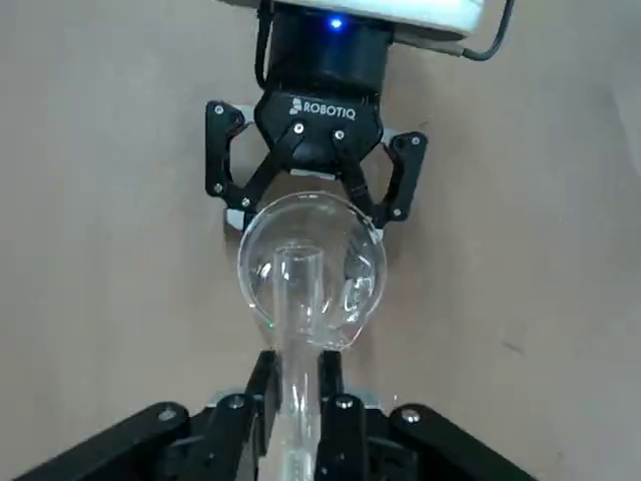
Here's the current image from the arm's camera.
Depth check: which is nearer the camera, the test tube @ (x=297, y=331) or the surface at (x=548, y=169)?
The test tube @ (x=297, y=331)
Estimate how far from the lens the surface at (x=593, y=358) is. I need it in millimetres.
325 mm
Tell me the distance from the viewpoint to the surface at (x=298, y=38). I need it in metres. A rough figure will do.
0.22 m
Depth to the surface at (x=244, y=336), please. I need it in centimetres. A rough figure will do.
28 cm
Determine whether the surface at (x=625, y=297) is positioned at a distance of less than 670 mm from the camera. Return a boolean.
True
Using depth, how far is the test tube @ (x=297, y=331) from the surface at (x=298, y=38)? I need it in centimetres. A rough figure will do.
17 cm
